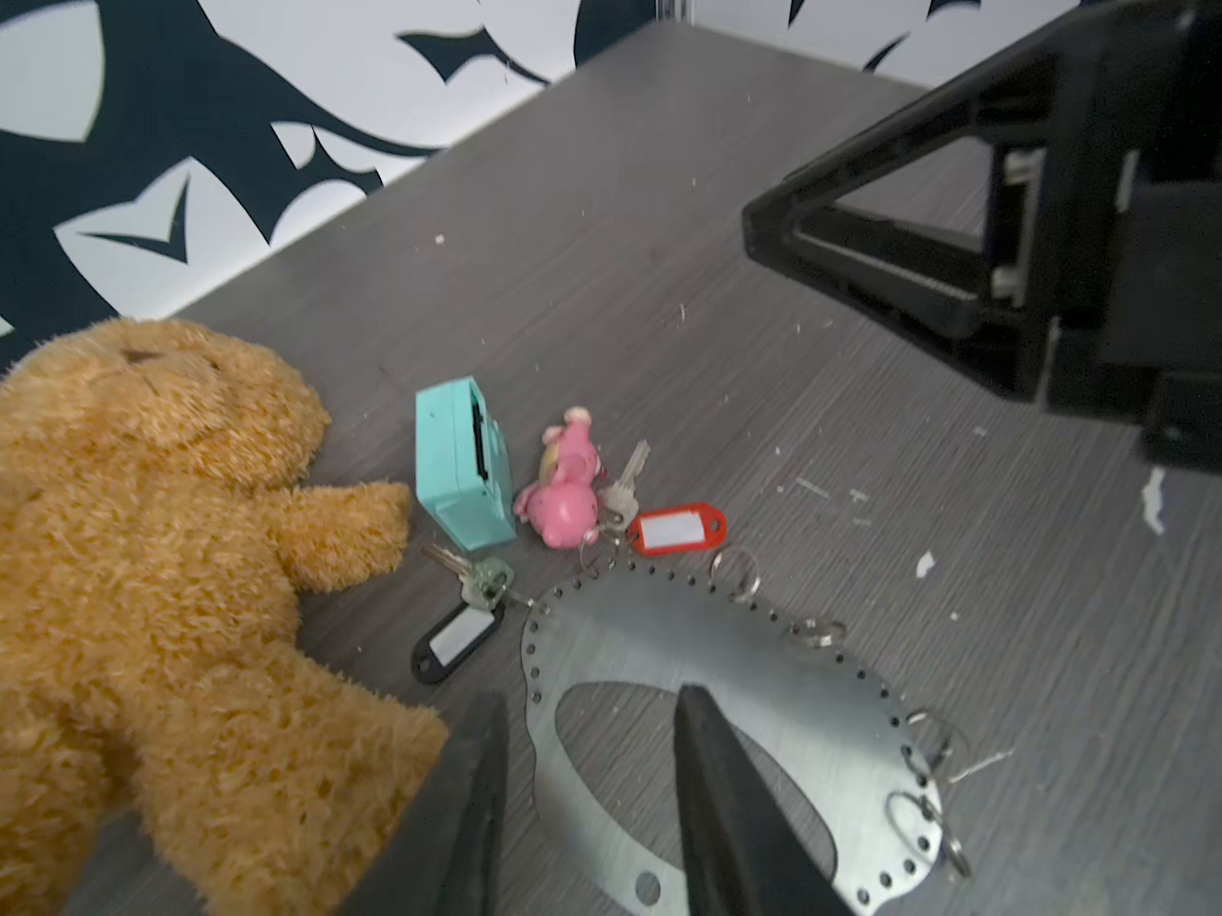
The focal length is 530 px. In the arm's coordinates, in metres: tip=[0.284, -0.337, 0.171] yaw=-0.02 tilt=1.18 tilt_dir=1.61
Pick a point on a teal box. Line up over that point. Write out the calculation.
Teal box: at (464, 463)
Spot straight below the gripper: (635, 821)
Offset right in the image ≈ -0.063 m
Offset up in the image ≈ 0.118 m
Image right, in the arm's axes = (cos(yaw), sin(yaw)) = (cos(-0.02), sin(-0.02)) = (1.000, -0.020)
Image up, in the arm's axes = (-sin(yaw), cos(yaw)) = (0.020, 1.000)
Move = offset right × image right + offset up × image up = -0.063 × (1.000, -0.020) + 0.118 × (0.020, 1.000) = (-0.061, 0.119) m
Target = tip + move = (0.284, -0.337) + (-0.061, 0.119) = (0.223, -0.218) m
Length of the move = √((-0.061)² + 0.119²) = 0.134 m
Lined up to begin with (within 0.02 m)? 0.134 ≥ 0.02, so no
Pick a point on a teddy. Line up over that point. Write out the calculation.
Teddy: at (132, 539)
Spot straight below the gripper: (635, 821)
Offset right in the image ≈ -0.187 m
Offset up in the image ≈ 0.082 m
Image right, in the arm's axes = (cos(yaw), sin(yaw)) = (cos(-0.02), sin(-0.02)) = (1.000, -0.020)
Image up, in the arm's axes = (-sin(yaw), cos(yaw)) = (0.020, 1.000)
Move = offset right × image right + offset up × image up = -0.187 × (1.000, -0.020) + 0.082 × (0.020, 1.000) = (-0.185, 0.086) m
Target = tip + move = (0.284, -0.337) + (-0.185, 0.086) = (0.099, -0.251) m
Length of the move = √((-0.185)² + 0.086²) = 0.204 m
Lined up to begin with (within 0.02 m)? 0.204 ≥ 0.02, so no
